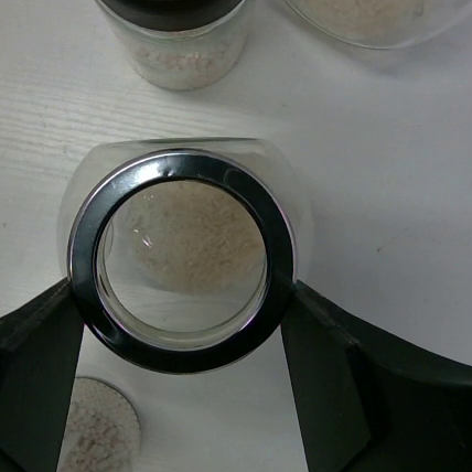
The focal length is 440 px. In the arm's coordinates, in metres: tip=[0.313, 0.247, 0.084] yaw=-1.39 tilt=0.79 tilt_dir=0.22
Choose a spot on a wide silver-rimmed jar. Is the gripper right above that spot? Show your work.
Wide silver-rimmed jar: pixel (180, 257)
Spot straight below the gripper: (189, 259)
Offset right in the picture ≈ -0.005 m
Offset up in the picture ≈ 0.001 m
Picture right, in the arm's axes = (cos(yaw), sin(yaw)) = (cos(-1.39), sin(-1.39)) = (0.180, -0.984)
Picture up, in the arm's axes = (-sin(yaw), cos(yaw)) = (0.984, 0.180)
Move = offset right * picture right + offset up * picture up = -0.005 * (0.180, -0.984) + 0.001 * (0.984, 0.180) = (0.000, 0.005) m
New position = tip + move = (0.313, 0.247) + (0.000, 0.005) = (0.313, 0.252) m
Distance to move = sqrt(0.000^2 + 0.005^2) = 0.005 m
Lined up (within 0.02 m)? 0.005 < 0.02, so yes
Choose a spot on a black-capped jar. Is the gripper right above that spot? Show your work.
Black-capped jar: pixel (171, 9)
Spot straight below the gripper: (189, 259)
Offset right in the picture ≈ -0.002 m
Offset up in the picture ≈ 0.087 m
Picture right, in the arm's axes = (cos(yaw), sin(yaw)) = (cos(-1.39), sin(-1.39)) = (0.180, -0.984)
Picture up, in the arm's axes = (-sin(yaw), cos(yaw)) = (0.984, 0.180)
Move = offset right * picture right + offset up * picture up = -0.002 * (0.180, -0.984) + 0.087 * (0.984, 0.180) = (0.085, 0.018) m
New position = tip + move = (0.313, 0.247) + (0.085, 0.018) = (0.398, 0.265) m
Distance to move = sqrt(0.085^2 + 0.018^2) = 0.087 m
Lined up (within 0.02 m)? 0.087 >= 0.02, so no
